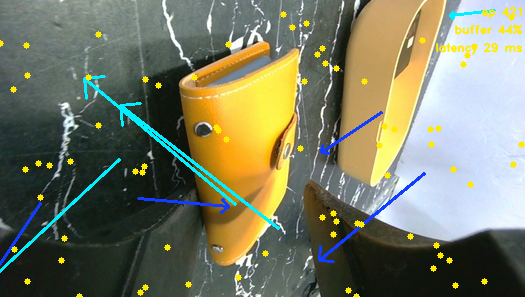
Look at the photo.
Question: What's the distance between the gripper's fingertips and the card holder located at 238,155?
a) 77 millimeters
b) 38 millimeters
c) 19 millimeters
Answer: b

